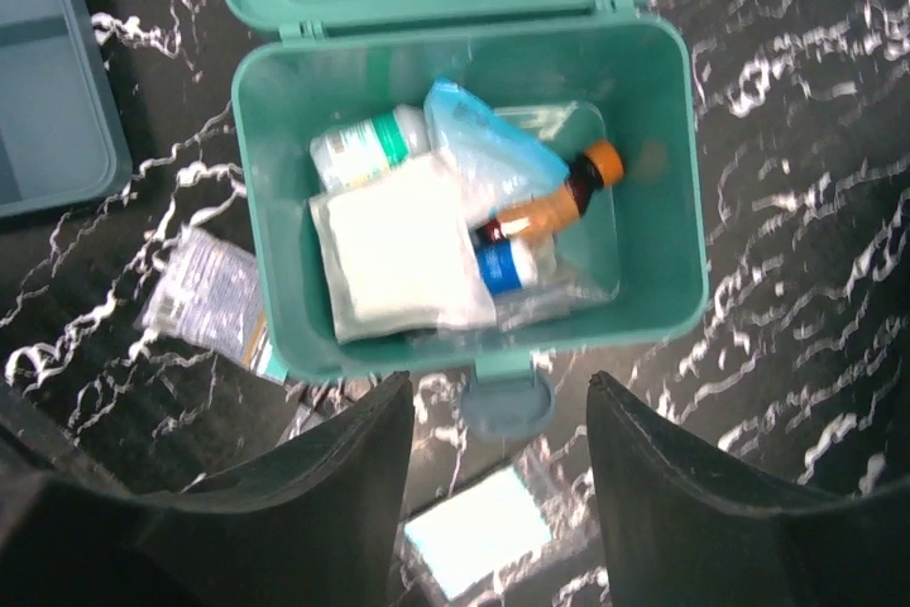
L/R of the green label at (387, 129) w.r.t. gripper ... Left
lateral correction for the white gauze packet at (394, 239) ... Left
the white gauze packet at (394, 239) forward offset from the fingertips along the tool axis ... 6 inches
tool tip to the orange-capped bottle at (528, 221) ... 8 inches
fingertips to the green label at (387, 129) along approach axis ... 8 inches
